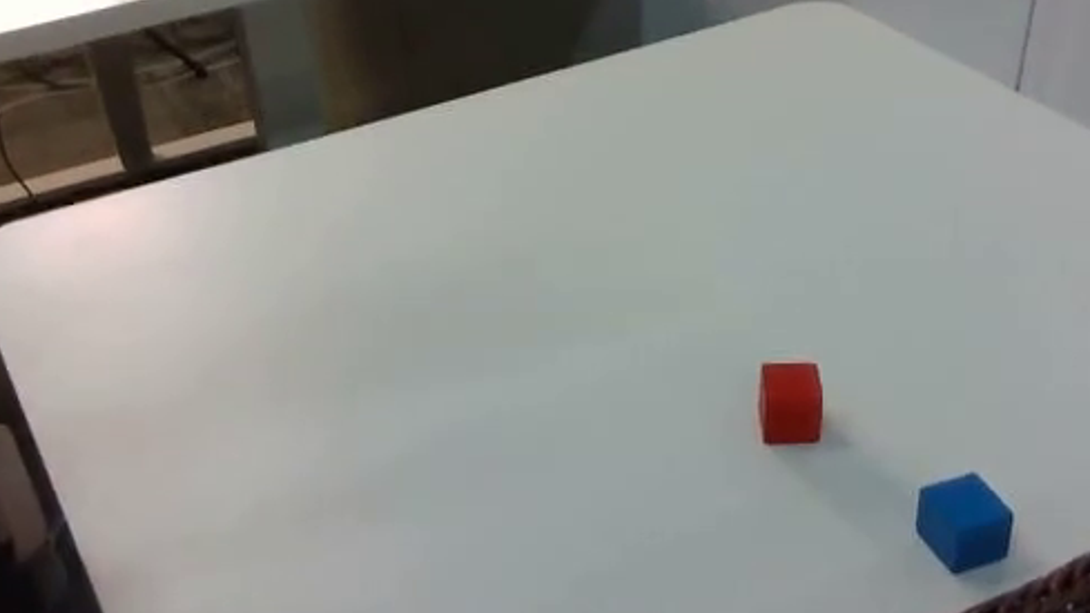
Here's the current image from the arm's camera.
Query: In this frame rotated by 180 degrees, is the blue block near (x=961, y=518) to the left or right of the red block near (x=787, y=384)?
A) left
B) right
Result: A
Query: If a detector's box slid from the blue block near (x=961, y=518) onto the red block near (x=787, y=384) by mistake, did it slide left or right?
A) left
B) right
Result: A
